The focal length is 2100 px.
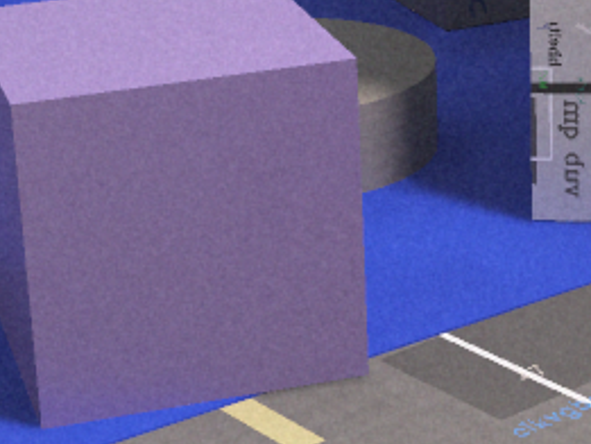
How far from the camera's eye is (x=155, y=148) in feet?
1.076

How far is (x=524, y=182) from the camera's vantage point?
0.432 meters

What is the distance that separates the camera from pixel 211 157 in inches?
13.03

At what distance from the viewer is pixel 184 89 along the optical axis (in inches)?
12.82

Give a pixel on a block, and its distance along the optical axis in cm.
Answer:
(168, 195), 33.1 cm

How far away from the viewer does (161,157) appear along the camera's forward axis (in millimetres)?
329
